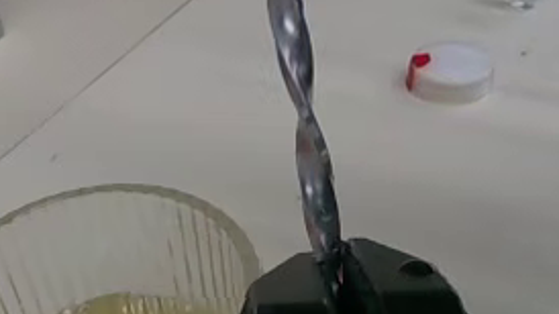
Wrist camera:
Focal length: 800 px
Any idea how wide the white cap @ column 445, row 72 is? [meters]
0.039
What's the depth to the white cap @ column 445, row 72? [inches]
14.4
